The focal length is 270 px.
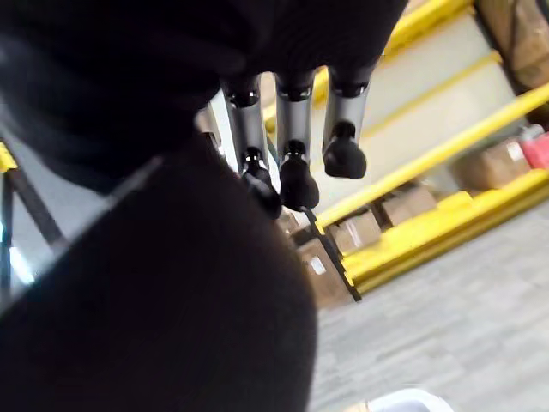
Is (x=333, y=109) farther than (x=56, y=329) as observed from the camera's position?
Yes

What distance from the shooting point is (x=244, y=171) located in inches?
5.38

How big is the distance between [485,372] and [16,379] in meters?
1.15

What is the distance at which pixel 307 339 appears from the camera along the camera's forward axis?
0.09 m

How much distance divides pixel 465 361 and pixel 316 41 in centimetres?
116.4

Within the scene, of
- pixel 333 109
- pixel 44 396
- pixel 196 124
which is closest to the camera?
pixel 44 396

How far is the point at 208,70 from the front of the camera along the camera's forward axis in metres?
0.06

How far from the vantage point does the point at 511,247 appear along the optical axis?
1254 mm

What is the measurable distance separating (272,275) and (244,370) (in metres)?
0.03

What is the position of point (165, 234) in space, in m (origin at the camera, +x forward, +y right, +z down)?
(0.059, -0.021, 0.003)

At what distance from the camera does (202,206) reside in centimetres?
6.6

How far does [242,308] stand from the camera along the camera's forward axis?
0.07m

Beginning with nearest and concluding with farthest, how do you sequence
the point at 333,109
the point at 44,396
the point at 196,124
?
the point at 44,396
the point at 196,124
the point at 333,109

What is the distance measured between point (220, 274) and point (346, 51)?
0.07m

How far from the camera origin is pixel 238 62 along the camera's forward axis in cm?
6.1

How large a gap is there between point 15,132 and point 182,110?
0.150 ft

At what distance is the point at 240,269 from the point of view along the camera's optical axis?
0.07m

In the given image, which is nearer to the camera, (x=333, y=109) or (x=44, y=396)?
(x=44, y=396)

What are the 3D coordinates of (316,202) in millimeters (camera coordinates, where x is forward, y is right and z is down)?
(136, 28, -9)

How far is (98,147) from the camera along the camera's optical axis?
6.3 cm

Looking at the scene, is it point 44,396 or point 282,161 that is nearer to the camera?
point 44,396

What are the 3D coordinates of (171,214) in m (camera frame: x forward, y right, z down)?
(0.061, -0.020, -0.001)

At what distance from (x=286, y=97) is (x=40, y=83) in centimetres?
8.9
